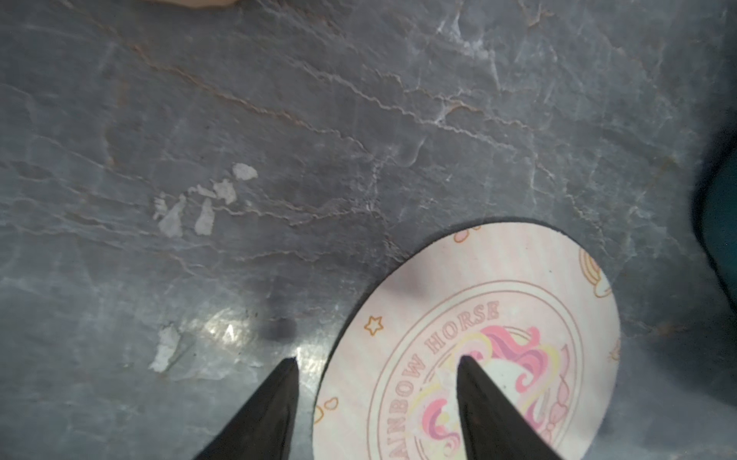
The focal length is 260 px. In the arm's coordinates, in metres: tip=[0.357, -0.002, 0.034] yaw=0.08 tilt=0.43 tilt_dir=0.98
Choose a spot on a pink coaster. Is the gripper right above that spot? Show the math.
Pink coaster: pixel (503, 296)
Where the gripper would land: (358, 341)
Gap right in the image: about 0.074 m
Gap up in the image: about 0.012 m
Image right, in the arm's axes = (cos(yaw), sin(yaw)) = (cos(0.08), sin(0.08)) = (0.997, 0.080)
Image up, in the arm's axes = (-sin(yaw), cos(yaw)) = (-0.080, 0.997)
Move = gap right * image right + gap up * image up = 0.074 * (0.997, 0.080) + 0.012 * (-0.080, 0.997) = (0.073, 0.018) m
Target = tip + move = (0.357, -0.002) + (0.073, 0.018) = (0.430, 0.016) m
Distance to move = sqrt(0.073^2 + 0.018^2) = 0.075 m
Lined up (within 0.02 m)? 0.075 >= 0.02, so no
